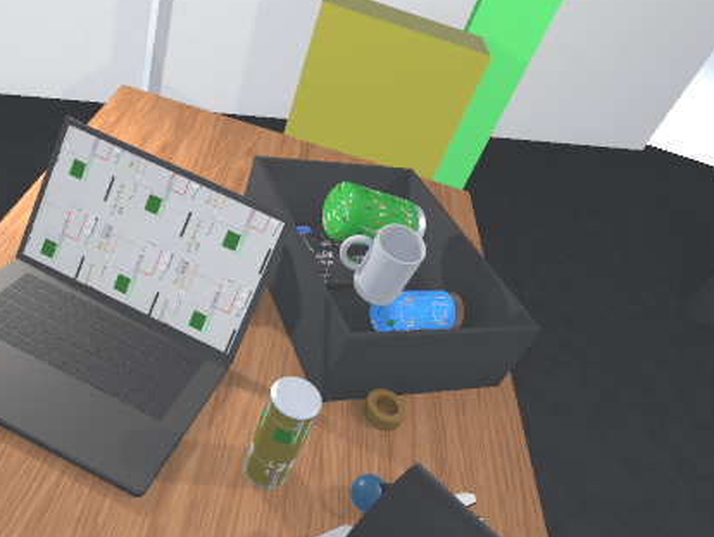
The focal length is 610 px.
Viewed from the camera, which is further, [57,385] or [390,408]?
[390,408]

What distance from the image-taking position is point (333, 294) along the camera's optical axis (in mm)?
961

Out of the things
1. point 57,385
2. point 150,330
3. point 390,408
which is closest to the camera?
point 57,385

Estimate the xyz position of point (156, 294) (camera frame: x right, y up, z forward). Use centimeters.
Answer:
(-25.7, -3.3, 76.3)

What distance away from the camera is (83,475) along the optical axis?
59.0cm

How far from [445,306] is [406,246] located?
4.88 inches

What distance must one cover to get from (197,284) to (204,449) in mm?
209

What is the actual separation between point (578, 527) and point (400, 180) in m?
1.472

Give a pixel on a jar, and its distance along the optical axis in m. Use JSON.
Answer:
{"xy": [419, 311], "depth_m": 0.905}

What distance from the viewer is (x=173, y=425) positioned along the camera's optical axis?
661 mm

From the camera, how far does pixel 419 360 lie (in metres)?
0.801

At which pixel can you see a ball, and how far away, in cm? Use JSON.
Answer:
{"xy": [366, 491], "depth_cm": 65.5}

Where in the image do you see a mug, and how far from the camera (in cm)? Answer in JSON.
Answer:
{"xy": [382, 268], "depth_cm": 82.2}

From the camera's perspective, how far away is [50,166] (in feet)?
2.503

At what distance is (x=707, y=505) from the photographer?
231.2 centimetres

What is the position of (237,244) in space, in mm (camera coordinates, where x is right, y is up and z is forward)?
(-149, 30, 753)

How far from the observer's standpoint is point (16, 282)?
73.9 centimetres

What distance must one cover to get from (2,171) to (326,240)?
2.074 meters

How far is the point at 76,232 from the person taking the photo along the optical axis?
76.5 centimetres
